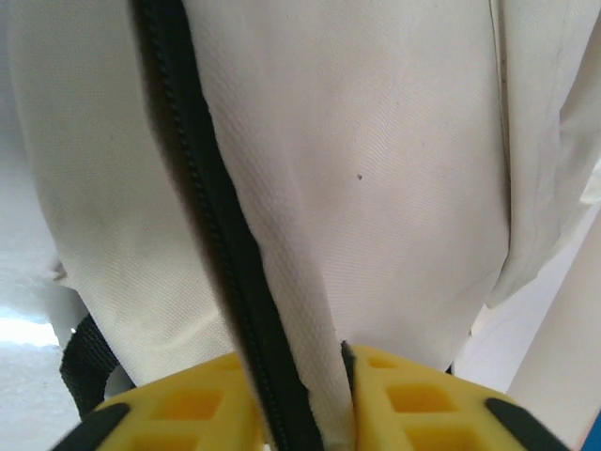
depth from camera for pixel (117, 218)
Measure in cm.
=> It's 11.7 centimetres away.
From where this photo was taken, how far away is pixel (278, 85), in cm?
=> It's 14.2 centimetres away.
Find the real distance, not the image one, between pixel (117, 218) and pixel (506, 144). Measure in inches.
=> roughly 8.9 inches
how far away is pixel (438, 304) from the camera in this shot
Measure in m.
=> Somewhere near 0.245 metres.
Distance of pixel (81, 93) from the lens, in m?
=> Roughly 0.106 metres from the viewpoint.
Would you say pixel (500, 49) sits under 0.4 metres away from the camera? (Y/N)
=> Y
